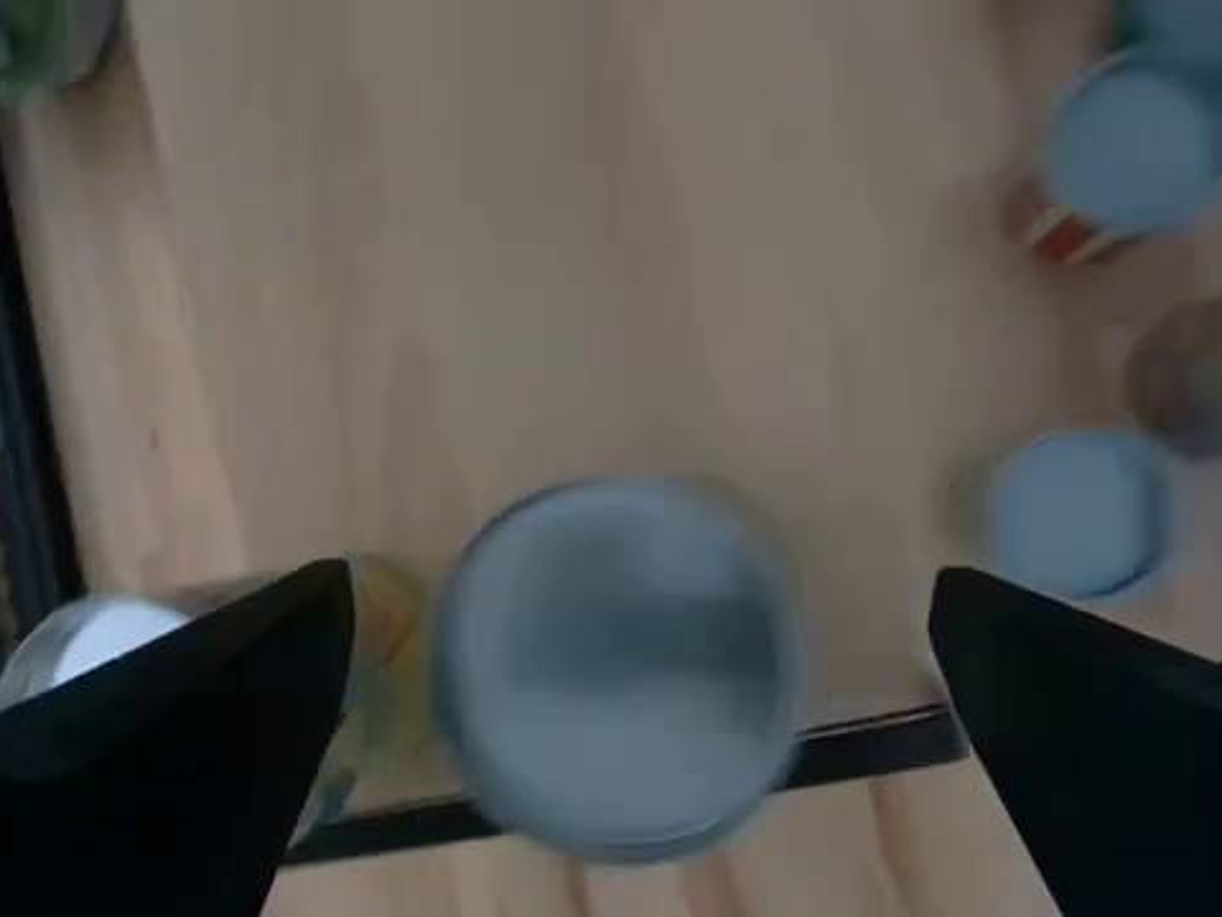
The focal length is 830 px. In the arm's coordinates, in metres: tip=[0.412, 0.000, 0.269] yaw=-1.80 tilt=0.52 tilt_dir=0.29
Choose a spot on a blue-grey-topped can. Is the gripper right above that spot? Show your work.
Blue-grey-topped can: at (619, 666)
Going straight down, the gripper lands at: (701, 596)
Offset right in the picture ≈ -0.015 m
Offset up in the picture ≈ -0.013 m
Picture right, in the arm's axes = (cos(yaw), sin(yaw)) = (cos(-1.80), sin(-1.80)) = (-0.227, -0.974)
Picture up, in the arm's axes = (-sin(yaw), cos(yaw)) = (0.974, -0.227)
Move = offset right · picture right + offset up · picture up = -0.015 · (-0.227, -0.974) + (-0.013) · (0.974, -0.227) = (-0.009, 0.018) m
Goal = tip + move = (0.412, 0.000) + (-0.009, 0.018) = (0.403, 0.018) m
Length of the move = √((-0.009)² + 0.018²) = 0.02012 m
Lined up (within 0.02 m)? 0.02012 ≥ 0.02, so no
